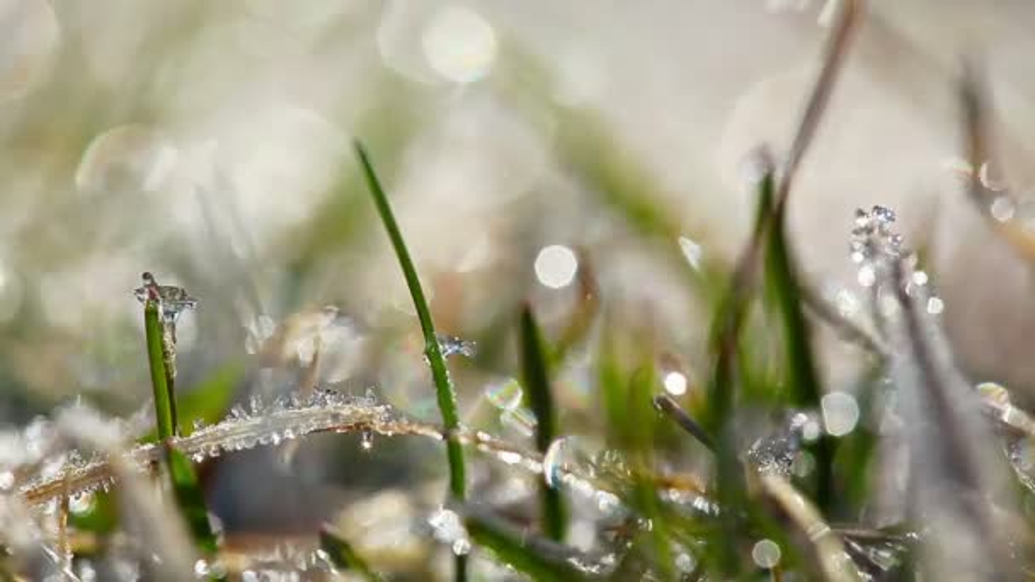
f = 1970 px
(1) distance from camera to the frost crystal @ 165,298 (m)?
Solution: approx. 0.141 m
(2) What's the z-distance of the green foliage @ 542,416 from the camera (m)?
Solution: approx. 0.142 m
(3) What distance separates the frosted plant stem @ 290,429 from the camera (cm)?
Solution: approx. 13.2 cm
